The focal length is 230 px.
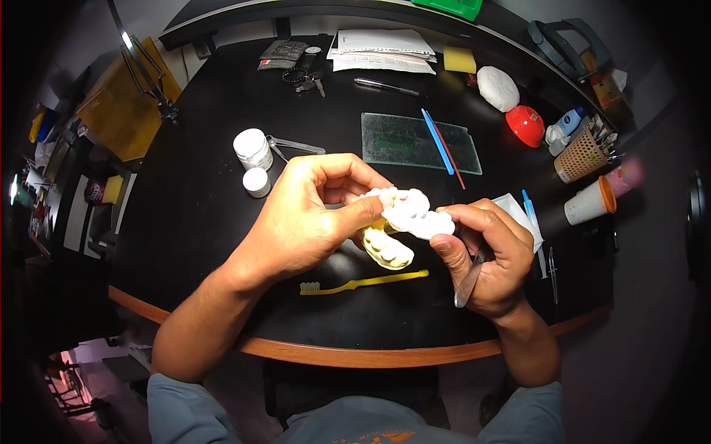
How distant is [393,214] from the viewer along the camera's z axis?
0.578 ft

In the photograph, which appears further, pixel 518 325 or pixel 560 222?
pixel 560 222

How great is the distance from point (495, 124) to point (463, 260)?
1.511 ft

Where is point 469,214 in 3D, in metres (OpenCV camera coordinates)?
(0.089, -0.012, 0.161)

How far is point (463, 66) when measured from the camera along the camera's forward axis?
0.400m

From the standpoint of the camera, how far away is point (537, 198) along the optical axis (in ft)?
1.547

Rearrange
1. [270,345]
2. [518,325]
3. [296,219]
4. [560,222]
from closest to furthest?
[296,219], [518,325], [270,345], [560,222]

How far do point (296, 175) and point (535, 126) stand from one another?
1.704ft

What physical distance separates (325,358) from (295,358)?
3.6 cm

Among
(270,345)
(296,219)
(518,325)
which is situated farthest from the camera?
(270,345)

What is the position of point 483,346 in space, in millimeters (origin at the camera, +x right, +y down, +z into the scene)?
(178, 164, 251)

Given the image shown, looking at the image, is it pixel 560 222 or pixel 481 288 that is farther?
pixel 560 222

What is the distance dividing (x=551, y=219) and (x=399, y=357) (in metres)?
0.557

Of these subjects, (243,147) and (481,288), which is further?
(243,147)

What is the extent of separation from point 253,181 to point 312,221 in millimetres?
163

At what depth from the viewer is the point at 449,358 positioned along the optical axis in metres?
0.242

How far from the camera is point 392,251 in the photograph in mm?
171

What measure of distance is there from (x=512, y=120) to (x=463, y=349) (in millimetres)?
474

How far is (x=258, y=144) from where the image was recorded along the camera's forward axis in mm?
252

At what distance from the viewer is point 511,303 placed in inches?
6.73

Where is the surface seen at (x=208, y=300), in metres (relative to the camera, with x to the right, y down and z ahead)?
(-0.122, 0.058, 0.152)

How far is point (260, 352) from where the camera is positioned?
22.7 centimetres

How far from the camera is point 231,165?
0.296 m
